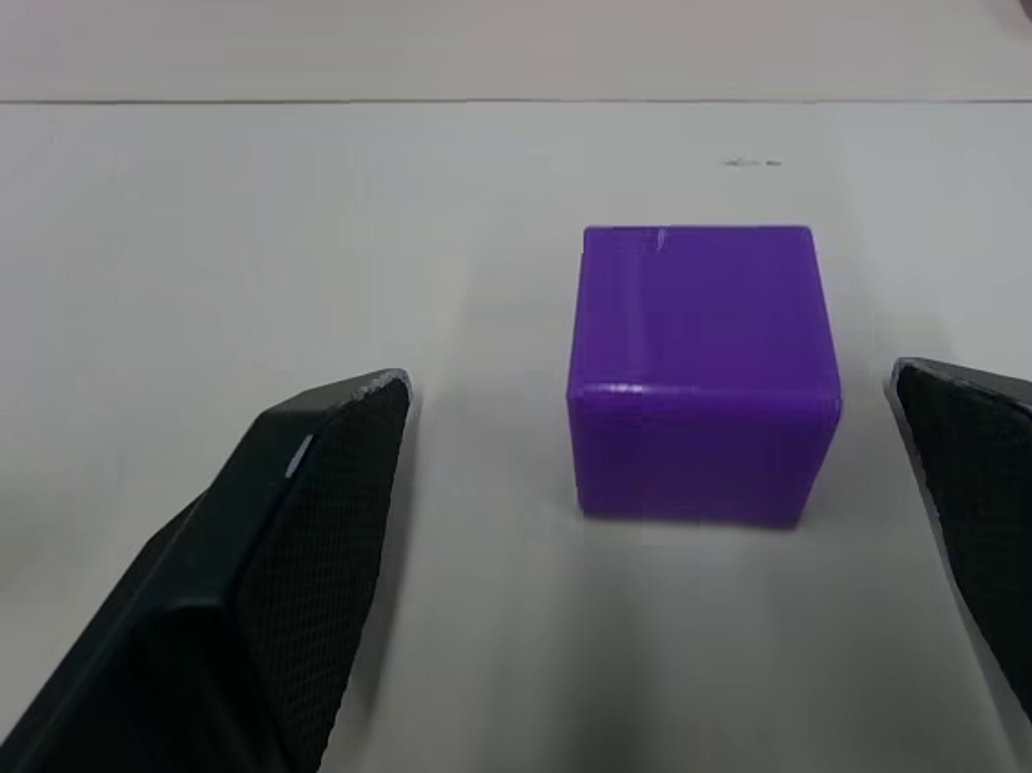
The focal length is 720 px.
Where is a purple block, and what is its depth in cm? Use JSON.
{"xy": [704, 369], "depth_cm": 8.0}
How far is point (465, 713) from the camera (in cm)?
8.5
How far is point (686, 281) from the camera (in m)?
0.089
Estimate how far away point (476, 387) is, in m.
0.112
